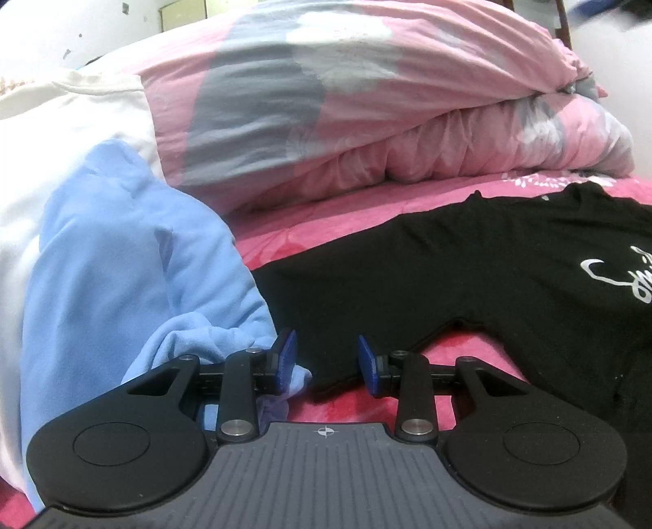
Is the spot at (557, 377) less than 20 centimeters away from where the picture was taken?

Yes.

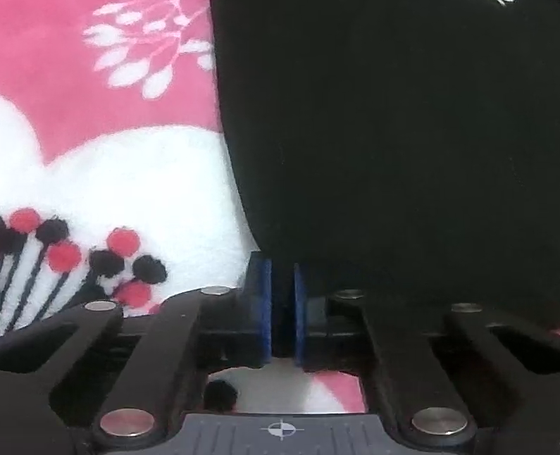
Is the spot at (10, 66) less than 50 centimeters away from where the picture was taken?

Yes.

